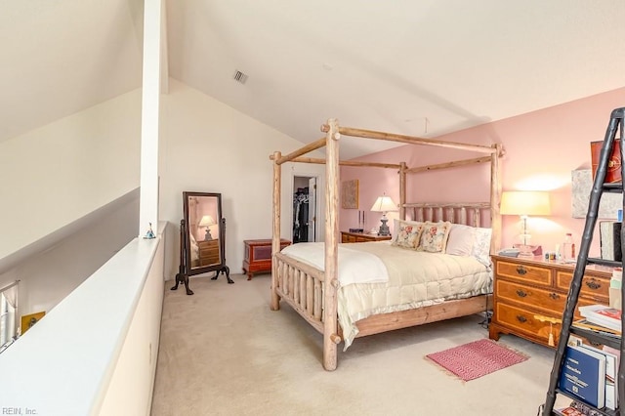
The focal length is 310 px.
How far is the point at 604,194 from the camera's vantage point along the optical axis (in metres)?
2.70

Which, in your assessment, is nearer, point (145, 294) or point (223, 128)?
point (145, 294)

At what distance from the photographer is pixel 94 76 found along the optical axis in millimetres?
3670

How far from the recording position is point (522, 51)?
2.51m

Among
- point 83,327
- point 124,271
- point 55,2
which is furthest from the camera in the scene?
point 55,2

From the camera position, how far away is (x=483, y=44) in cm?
254

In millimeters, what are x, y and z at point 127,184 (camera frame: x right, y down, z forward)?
(-2905, -376, 4828)

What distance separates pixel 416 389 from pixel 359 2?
3014 millimetres

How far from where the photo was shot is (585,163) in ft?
9.17

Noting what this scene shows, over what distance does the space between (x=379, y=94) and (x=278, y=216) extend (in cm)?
196

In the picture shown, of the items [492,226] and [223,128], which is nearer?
[492,226]

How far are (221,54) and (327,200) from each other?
9.02ft

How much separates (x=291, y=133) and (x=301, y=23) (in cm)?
302

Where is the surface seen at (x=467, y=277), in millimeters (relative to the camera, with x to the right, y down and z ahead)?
(1593, 719, 3166)

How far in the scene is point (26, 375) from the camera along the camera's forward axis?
1.79ft

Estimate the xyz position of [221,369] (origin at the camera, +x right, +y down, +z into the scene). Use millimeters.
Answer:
(-722, 1279, 2434)

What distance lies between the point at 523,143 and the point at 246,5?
10.4ft

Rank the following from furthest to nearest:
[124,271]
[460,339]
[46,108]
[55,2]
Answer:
1. [46,108]
2. [460,339]
3. [55,2]
4. [124,271]

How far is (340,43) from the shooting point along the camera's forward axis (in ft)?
10.1

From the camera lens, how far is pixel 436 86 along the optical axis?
3.26 metres

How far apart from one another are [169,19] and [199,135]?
218 cm

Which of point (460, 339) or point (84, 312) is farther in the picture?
point (460, 339)

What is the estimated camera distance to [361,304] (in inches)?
102
